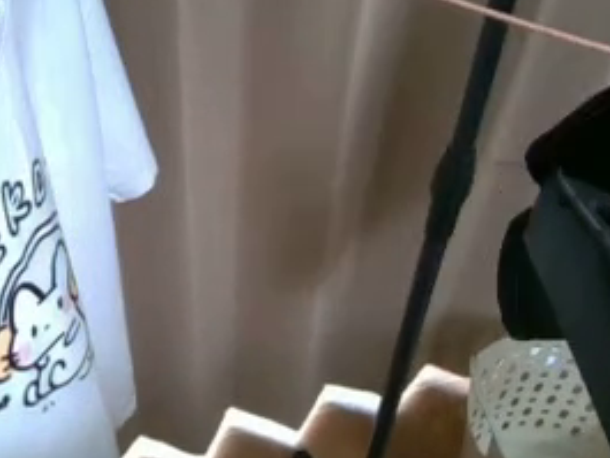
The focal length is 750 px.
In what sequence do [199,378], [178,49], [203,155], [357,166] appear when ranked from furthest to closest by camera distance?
1. [199,378]
2. [357,166]
3. [203,155]
4. [178,49]

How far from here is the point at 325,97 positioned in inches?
34.95

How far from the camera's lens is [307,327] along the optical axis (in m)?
1.18

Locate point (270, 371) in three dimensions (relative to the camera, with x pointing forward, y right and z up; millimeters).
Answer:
(1297, -62, -244)

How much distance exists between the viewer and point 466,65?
0.98 meters

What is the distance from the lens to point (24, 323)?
58.6 centimetres

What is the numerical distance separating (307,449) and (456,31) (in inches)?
32.79

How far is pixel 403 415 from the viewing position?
152.6 centimetres

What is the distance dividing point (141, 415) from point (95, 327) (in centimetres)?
50.2

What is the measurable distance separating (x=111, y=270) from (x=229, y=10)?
0.30 m

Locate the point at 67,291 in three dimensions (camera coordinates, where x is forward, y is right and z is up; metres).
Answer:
(0.644, -0.209, -0.054)

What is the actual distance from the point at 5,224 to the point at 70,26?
0.605 feet

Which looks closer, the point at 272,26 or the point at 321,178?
the point at 272,26

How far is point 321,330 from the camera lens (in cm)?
121.6

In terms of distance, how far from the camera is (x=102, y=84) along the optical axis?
0.69 metres

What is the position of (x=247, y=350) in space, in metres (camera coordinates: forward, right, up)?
(1.271, -0.100, -0.205)

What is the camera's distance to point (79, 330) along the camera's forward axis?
0.68 metres

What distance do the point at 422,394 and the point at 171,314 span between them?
0.69 meters

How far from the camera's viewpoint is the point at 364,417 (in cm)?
150.8

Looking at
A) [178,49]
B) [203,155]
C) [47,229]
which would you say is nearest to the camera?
[47,229]

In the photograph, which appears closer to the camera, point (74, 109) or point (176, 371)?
point (74, 109)

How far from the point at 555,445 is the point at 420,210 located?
0.58 meters

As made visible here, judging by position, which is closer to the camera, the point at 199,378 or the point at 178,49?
the point at 178,49
